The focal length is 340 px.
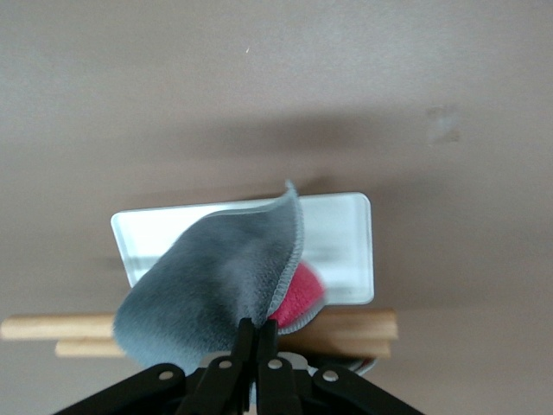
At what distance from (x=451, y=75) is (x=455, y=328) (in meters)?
0.23

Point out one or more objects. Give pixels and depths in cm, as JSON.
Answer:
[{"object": "tray", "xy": [346, 233], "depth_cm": 29.7}, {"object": "cloth", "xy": [211, 290], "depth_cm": 17.5}]

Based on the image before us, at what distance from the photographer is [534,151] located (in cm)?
25.8

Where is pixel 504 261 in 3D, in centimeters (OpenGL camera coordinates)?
(19.6, -4.4, -28.9)

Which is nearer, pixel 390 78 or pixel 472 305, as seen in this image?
pixel 390 78

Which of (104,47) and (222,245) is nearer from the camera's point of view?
(222,245)

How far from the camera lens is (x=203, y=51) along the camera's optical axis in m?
0.27

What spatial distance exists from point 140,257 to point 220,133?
0.496 ft

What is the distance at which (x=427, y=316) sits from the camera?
317mm

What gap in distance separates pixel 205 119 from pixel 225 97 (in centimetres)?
2.6

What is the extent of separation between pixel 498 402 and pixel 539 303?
0.394 feet

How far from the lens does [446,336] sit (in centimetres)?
32.2

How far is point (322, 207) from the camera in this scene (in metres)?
0.29

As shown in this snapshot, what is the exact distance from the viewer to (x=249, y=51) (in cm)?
26.2

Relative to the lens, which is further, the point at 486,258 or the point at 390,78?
the point at 486,258

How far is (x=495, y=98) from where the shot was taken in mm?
249

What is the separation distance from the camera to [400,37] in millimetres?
245

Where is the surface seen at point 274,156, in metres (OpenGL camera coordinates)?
(-0.004, 0.047, -0.287)
